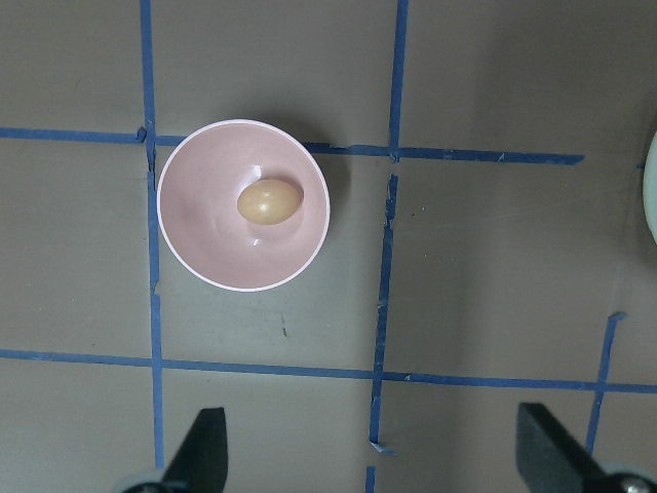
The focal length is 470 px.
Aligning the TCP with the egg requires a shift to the left.
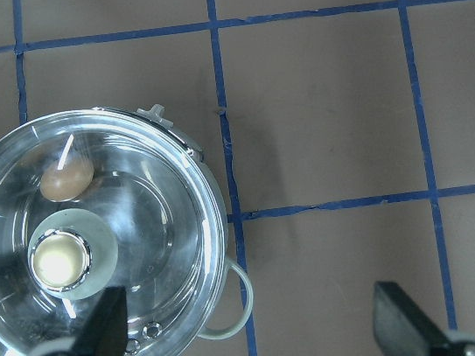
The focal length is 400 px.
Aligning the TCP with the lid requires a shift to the left.
